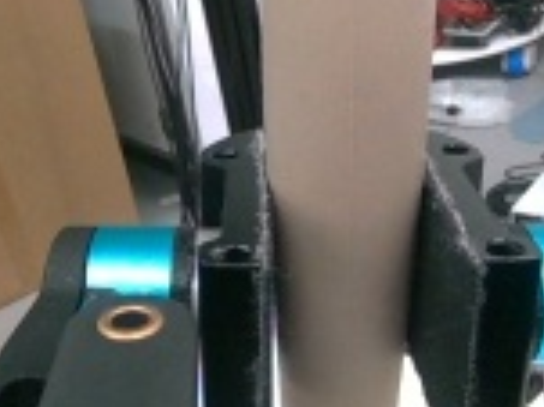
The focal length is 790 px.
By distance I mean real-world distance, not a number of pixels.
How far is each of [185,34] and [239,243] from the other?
1488 millimetres

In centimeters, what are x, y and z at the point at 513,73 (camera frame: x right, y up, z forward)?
(89.6, 48.5, 292.2)

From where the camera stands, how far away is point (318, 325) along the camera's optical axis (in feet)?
0.32

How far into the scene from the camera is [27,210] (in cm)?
205.2

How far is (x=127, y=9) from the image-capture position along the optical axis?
2320mm

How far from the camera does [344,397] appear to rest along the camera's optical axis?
0.10 meters

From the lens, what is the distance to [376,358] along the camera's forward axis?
0.10 metres

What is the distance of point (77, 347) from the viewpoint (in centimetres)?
6.5

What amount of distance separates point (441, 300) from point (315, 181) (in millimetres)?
19

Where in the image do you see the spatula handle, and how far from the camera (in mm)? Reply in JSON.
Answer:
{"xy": [351, 99], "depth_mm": 82}

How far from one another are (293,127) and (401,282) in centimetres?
2.4

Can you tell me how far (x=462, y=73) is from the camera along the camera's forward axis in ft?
9.83

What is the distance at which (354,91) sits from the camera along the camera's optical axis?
82mm

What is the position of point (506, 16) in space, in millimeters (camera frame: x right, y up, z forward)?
(914, 735, 3059)
